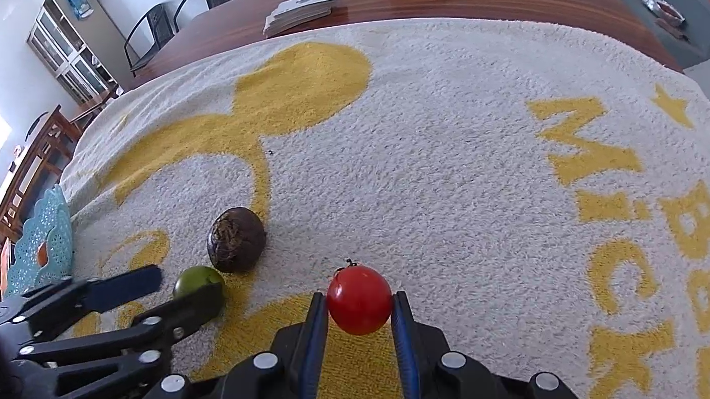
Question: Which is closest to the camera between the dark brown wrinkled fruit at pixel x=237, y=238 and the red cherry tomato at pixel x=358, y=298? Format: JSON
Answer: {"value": "red cherry tomato"}

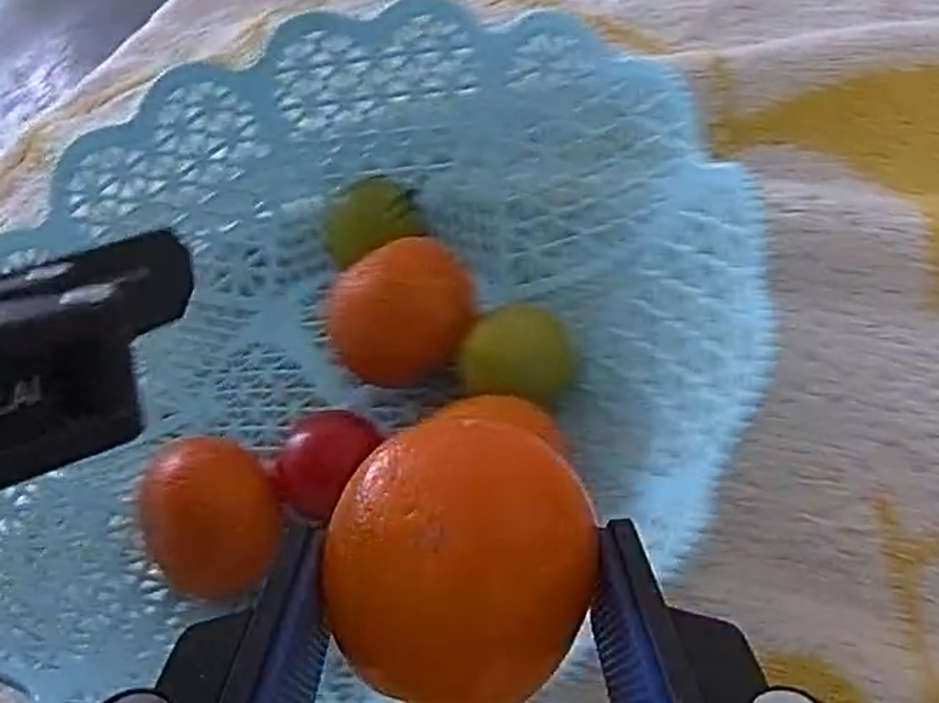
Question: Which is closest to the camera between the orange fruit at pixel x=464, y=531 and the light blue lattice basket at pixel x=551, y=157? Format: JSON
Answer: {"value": "orange fruit"}

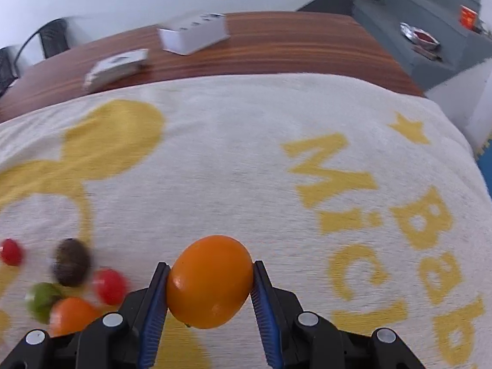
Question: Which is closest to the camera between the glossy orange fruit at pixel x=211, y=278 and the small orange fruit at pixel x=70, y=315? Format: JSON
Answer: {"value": "glossy orange fruit"}

